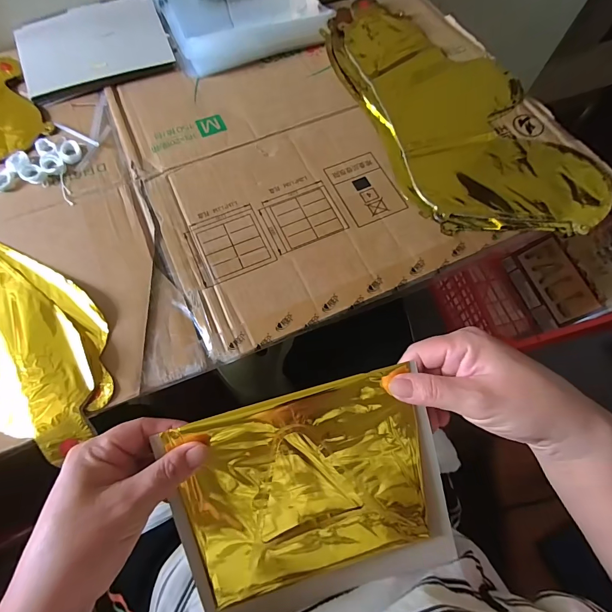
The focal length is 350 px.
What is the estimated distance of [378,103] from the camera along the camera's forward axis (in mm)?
471

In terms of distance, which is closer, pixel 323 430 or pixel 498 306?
pixel 323 430

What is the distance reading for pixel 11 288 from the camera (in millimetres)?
346

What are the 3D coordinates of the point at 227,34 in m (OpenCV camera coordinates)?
(-0.109, -0.372, 0.481)

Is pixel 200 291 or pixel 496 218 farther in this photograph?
pixel 496 218

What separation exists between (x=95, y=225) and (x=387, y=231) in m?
0.33

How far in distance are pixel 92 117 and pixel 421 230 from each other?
449 millimetres

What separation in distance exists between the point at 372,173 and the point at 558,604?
416mm

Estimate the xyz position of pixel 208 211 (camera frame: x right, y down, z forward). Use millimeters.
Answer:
(-113, -108, 400)

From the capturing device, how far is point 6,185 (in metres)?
0.40

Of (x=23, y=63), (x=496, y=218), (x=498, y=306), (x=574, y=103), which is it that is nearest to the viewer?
(x=496, y=218)

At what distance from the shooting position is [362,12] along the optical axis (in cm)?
54.2

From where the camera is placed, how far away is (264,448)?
9.59 inches

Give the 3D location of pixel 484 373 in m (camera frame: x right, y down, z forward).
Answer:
(0.117, 0.044, 0.241)

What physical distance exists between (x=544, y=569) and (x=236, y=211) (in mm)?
712

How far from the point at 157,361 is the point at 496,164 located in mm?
449

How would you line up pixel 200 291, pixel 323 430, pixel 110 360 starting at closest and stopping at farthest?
pixel 323 430, pixel 110 360, pixel 200 291

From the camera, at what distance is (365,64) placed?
1.672ft

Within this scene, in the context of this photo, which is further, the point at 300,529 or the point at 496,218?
the point at 496,218

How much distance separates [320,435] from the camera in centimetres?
24.7

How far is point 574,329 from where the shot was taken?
2.130 ft

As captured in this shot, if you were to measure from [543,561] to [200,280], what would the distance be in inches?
26.78

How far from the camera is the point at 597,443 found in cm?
23.2
